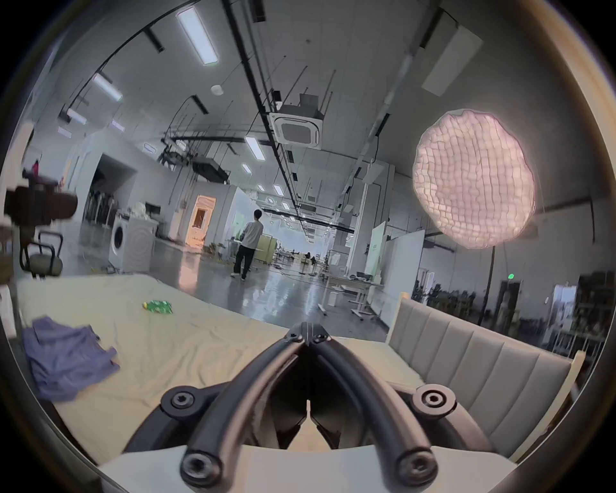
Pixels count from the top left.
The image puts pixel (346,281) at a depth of 3.29 metres.
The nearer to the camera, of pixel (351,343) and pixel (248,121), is pixel (351,343).
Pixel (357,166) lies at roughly 5.68 metres from the camera.
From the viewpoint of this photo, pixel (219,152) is 6.62 metres away.
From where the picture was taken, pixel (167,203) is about 6.15 metres away.
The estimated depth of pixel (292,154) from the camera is 7.21 metres.
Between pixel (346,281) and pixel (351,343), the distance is 2.29 metres.
